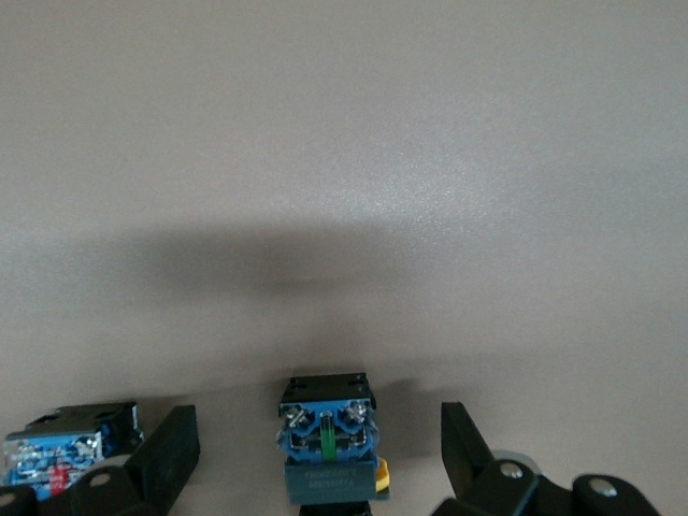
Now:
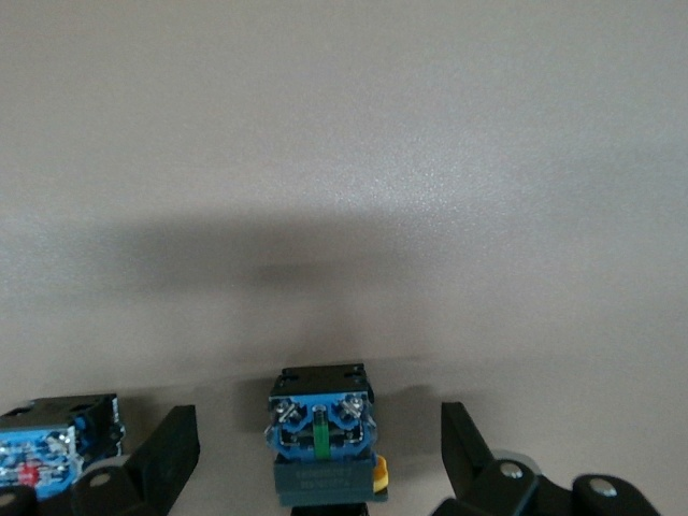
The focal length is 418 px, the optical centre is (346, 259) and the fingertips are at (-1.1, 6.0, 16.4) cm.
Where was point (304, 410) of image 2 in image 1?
[312, 416]
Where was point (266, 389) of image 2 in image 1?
[275, 396]
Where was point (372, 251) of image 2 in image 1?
[373, 268]
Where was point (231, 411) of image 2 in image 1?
[243, 416]
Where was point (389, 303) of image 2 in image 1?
[389, 316]
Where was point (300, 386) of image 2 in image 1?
[308, 394]
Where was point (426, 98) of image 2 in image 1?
[422, 128]
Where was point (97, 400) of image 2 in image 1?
[118, 408]
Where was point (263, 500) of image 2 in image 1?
[274, 499]
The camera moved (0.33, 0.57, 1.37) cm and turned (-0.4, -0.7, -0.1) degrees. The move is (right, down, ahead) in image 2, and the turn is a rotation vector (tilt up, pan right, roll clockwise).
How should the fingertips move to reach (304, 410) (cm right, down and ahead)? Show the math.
In image 1: (312, 416)
Lens distortion: small
With the camera's turn undone = (312, 416) rotated by (0.4, 0.7, 0.1) degrees = (317, 412)
Shift in x = 317 - 304 = 13 px
Pixels from centre = 317 - 346 = -29 px
Depth = (focal length * move right - pixels from centre * move ahead) / shift = (418 * 0.33 - (-29) * 1.37) / 13 = (137.94 - (-39.73)) / 13 = 177.67 / 13 = 13.7 cm
Right of the camera = (x - centre x) * depth / focal length = (304 - 346) * 13.7 / 418 = -1.4 cm
Down from the camera = (y - centre y) * depth / focal length = (410 - 259) * 13.7 / 418 = 4.9 cm
Offset = (right, down, depth) - fingertips = (-1.4, 4.9, 13.7) - (-1.1, 6.0, 16.4) = (-0.3, -1.1, -2.7) cm
Is that point where the fingertips would close? maybe
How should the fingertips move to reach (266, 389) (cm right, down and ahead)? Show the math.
In image 1: (275, 396)
Lens distortion: small
With the camera's turn undone = (275, 396) rotated by (0.4, 0.7, 0.1) degrees = (280, 392)
Shift in x = 280 - 266 = 14 px
Pixels from centre = 280 - 346 = -66 px
Depth = (focal length * move right - pixels from centre * move ahead) / shift = (418 * 0.33 - (-66) * 1.37) / 14 = (137.94 - (-90.42)) / 14 = 228.36 / 14 = 16.3 cm
Right of the camera = (x - centre x) * depth / focal length = (266 - 346) * 16.3 / 418 = -3.1 cm
Down from the camera = (y - centre y) * depth / focal length = (389 - 259) * 16.3 / 418 = 5.1 cm
Offset = (right, down, depth) - fingertips = (-3.1, 5.1, 16.3) - (-1.1, 6.0, 16.4) = (-2.0, -0.9, -0.1) cm
Is that point where the fingertips would close? maybe
